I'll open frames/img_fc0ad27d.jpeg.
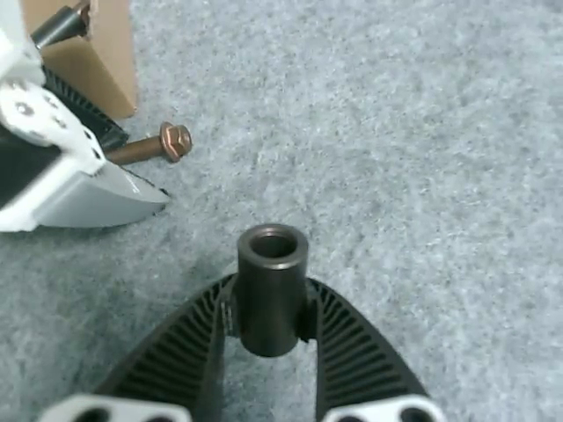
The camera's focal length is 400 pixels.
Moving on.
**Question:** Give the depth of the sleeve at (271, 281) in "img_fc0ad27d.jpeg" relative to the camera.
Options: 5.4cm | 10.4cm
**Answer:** 10.4cm

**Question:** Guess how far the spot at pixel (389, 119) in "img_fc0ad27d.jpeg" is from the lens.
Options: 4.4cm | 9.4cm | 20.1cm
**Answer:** 20.1cm

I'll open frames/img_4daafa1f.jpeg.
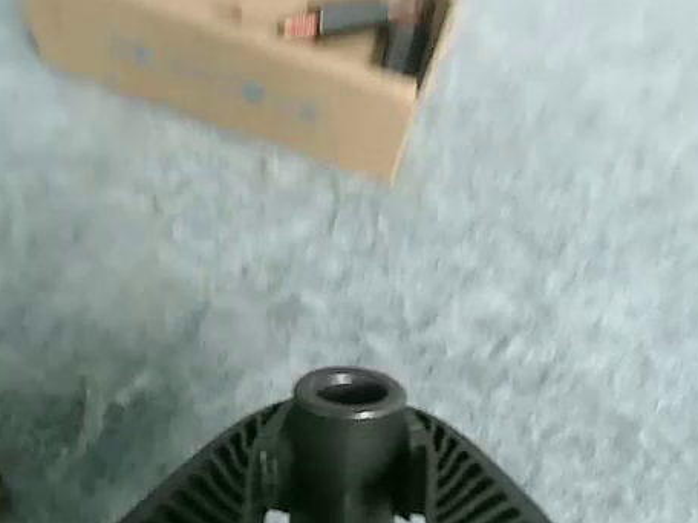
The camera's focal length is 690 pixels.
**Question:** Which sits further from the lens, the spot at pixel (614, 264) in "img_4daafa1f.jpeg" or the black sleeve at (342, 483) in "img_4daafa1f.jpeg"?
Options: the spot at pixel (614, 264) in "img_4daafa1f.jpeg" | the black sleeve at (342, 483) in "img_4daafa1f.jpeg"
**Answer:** the spot at pixel (614, 264) in "img_4daafa1f.jpeg"

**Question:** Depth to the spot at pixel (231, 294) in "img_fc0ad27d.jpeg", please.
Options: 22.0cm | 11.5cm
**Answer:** 11.5cm

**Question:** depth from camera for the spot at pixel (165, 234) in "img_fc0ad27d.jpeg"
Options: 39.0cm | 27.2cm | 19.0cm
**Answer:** 19.0cm

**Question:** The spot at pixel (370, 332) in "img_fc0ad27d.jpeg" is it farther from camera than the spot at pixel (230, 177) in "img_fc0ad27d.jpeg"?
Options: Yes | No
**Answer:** No

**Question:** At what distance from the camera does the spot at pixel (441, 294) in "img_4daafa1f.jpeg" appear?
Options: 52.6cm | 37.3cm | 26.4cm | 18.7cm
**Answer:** 26.4cm

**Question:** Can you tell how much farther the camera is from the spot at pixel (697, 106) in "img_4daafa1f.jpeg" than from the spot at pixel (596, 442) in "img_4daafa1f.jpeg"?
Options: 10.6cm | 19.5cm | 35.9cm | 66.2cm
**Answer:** 10.6cm

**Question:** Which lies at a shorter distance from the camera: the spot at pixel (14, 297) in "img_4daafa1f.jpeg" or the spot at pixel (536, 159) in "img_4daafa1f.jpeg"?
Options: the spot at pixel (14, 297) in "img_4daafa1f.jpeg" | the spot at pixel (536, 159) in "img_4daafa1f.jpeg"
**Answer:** the spot at pixel (14, 297) in "img_4daafa1f.jpeg"

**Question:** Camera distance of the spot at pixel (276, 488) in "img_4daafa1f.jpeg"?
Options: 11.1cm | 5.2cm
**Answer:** 11.1cm

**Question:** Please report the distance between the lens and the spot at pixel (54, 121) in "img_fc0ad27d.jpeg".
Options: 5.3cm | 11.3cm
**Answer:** 11.3cm

